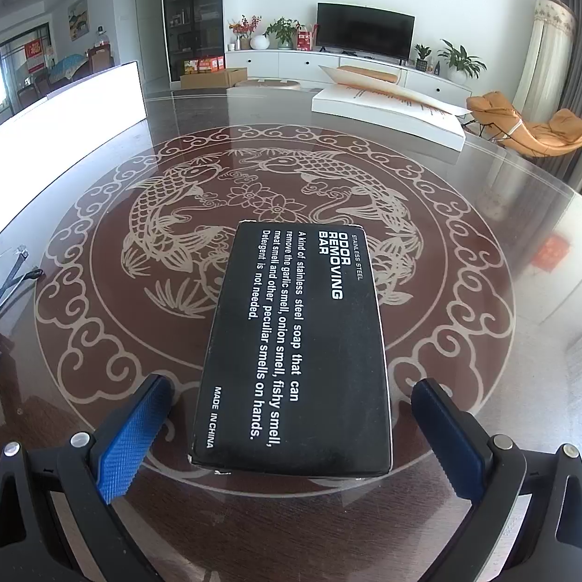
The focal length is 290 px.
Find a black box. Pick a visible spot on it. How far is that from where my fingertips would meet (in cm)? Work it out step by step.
Where the fingertips would meet: pixel (292, 376), depth ≈ 12.9 cm
Black box: pixel (294, 398), depth ≈ 8.1 cm
Ahead = object depth - fingertip depth = 8.1 - 12.9 = -4.8 cm
Right of the fingertips ≈ 0.0 cm
Down from the fingertips ≈ -0.7 cm
Straight-line distance = √(ahead² + right² + down²) = √((-4.8)² + 0.0² + (-0.7)²) = 4.9 cm
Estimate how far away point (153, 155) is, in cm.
25.0
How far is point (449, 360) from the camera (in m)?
0.126
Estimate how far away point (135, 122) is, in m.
0.328
